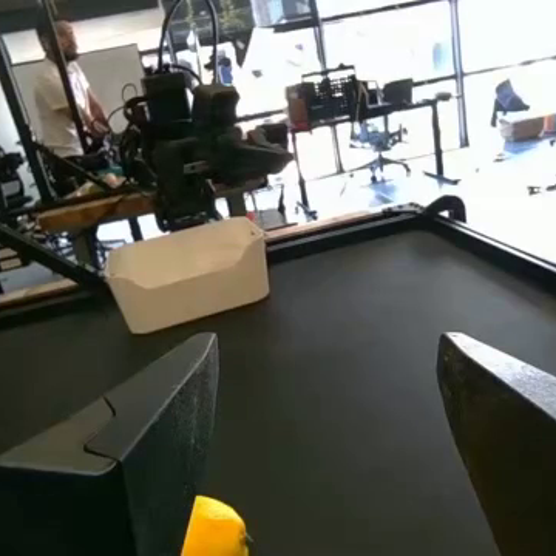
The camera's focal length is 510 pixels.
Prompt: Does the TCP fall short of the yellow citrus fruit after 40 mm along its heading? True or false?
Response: true

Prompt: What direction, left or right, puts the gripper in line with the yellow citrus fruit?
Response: left

